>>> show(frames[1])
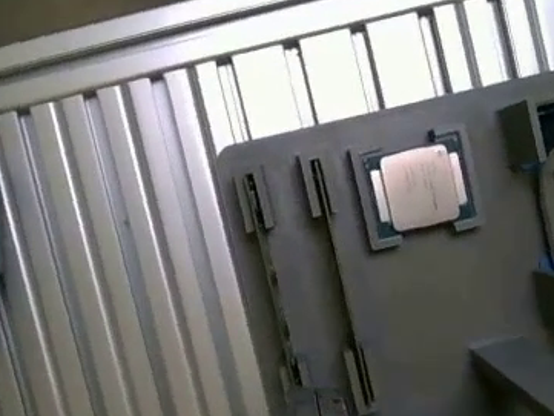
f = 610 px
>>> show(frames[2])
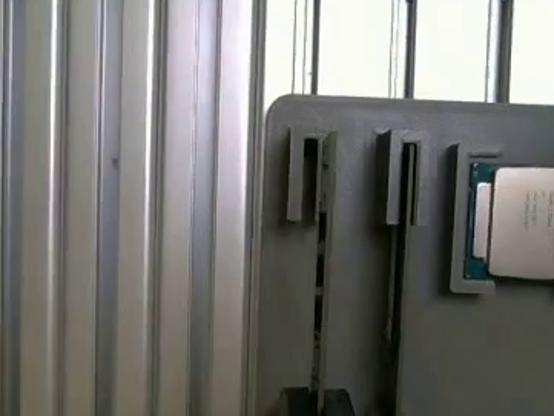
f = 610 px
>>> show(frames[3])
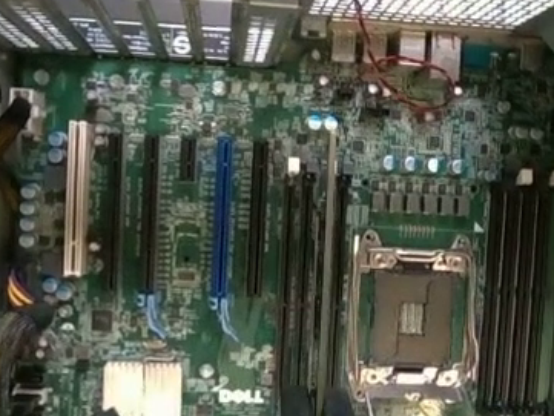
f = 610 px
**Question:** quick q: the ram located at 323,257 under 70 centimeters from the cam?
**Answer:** Yes

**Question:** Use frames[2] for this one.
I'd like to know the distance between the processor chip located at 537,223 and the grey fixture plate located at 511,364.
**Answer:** 5.9 centimeters

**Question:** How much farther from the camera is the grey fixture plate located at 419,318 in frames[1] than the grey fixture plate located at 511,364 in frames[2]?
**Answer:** 10.1 centimeters

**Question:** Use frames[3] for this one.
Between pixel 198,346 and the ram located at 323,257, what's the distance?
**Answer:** 9.0 centimeters

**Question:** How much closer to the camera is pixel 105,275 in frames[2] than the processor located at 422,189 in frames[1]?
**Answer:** 7.9 centimeters

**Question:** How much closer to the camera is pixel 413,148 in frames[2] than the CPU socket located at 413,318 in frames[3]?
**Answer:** 14.5 centimeters

